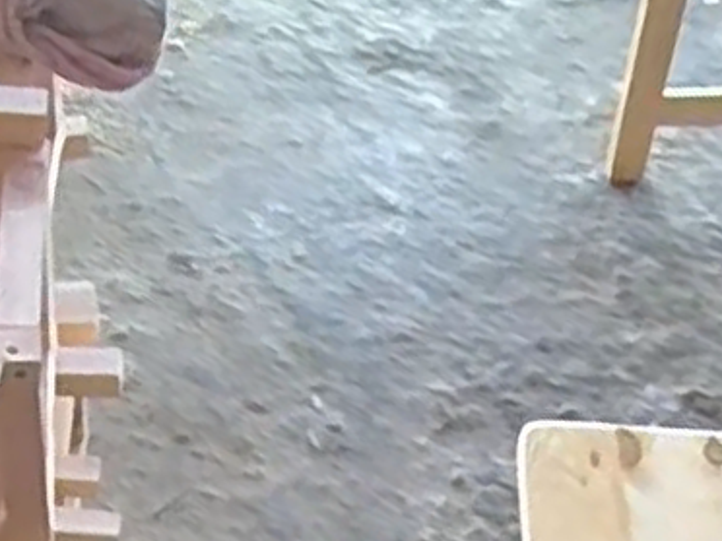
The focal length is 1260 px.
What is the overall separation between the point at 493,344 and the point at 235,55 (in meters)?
0.871

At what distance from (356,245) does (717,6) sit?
86.7 centimetres

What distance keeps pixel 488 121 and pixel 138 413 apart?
35.99 inches

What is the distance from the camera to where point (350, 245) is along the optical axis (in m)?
2.069

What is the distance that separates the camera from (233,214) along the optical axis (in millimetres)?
2148

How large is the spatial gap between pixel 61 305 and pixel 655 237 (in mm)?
1220

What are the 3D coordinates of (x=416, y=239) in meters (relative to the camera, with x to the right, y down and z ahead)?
(0.087, -0.050, 2.088)

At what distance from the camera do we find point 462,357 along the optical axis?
189.9 centimetres

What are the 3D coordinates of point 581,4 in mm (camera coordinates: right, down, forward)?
(428, -525, 2580)

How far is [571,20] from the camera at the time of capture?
2.552m

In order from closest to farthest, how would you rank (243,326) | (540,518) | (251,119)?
(540,518), (243,326), (251,119)

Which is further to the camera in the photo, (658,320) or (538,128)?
(538,128)

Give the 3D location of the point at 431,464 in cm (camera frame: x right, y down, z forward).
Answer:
(9.6, 27.0, 177.1)

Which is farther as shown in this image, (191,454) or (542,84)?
(542,84)

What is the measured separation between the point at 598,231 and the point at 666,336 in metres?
0.250

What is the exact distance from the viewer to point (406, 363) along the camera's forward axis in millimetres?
1892

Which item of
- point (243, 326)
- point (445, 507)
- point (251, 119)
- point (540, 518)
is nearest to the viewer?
point (540, 518)

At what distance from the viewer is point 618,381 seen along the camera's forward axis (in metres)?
1.889

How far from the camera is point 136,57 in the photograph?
3.749ft

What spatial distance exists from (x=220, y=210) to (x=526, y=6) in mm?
820

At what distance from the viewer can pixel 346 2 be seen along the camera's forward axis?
8.631 feet

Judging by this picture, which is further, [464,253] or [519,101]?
[519,101]

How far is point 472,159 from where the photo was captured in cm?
227.2
